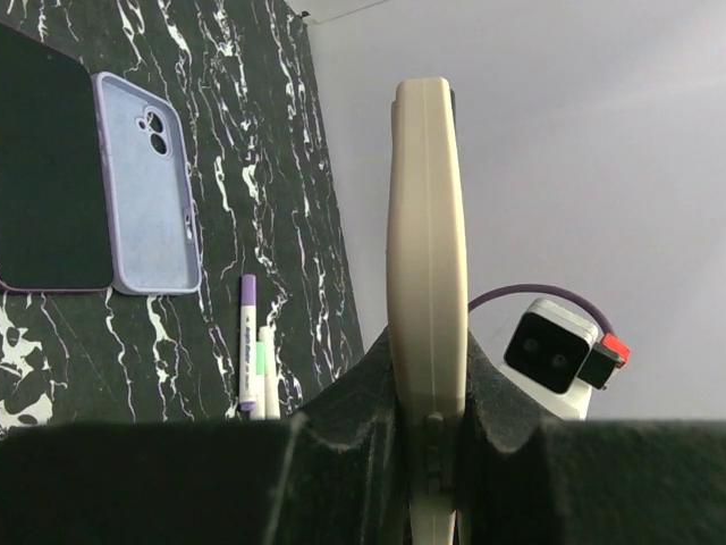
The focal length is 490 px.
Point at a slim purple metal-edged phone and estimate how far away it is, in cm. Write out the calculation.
Pixel: (34, 131)
Edge pixels: (23, 35), (48, 291)
Apparent size = sqrt((48 - 23)**2 + (291 - 35)**2) = 257 px
Real size ~ 14.6 cm
Distance = focal length * real size / apparent size = 490 * 14.6 / 257 = 27.8 cm
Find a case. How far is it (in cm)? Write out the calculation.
Pixel: (148, 181)
Edge pixels: (138, 86), (159, 293)
Apparent size = sqrt((159 - 138)**2 + (293 - 86)**2) = 208 px
Real size ~ 15.2 cm
Distance = focal length * real size / apparent size = 490 * 15.2 / 208 = 35.8 cm
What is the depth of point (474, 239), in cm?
74.2
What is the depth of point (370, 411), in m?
0.082
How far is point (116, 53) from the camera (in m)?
0.349
